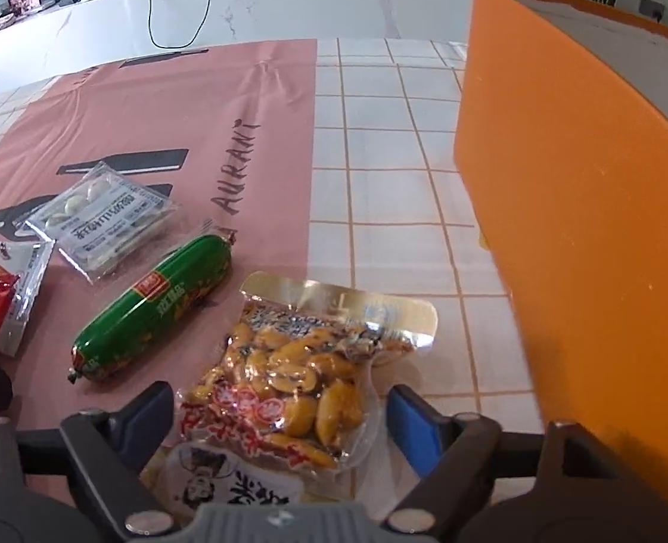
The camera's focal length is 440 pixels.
[request] What is the depth value of the spot at (547, 182) (millimetres)? Reply in plain English.
[reply] Approximately 151 mm.
[request] Say how much deeper the spot at (574, 280) sits than the spot at (623, 121). Answer in millimetres. Reply in plain English.
[reply] 38 mm.
[request] Depth check: which is nearer the camera, the spot at (549, 49) or the spot at (307, 129)? Reply in plain English.
[reply] Should be the spot at (549, 49).
[request] which is nearer, the spot at (174, 115) or the spot at (61, 47)
Reply in plain English.
[reply] The spot at (174, 115) is closer to the camera.
[request] How far from the spot at (623, 121) is the spot at (574, 280) (millimetres)? Reply in plain English.
[reply] Around 58 mm, point to point.
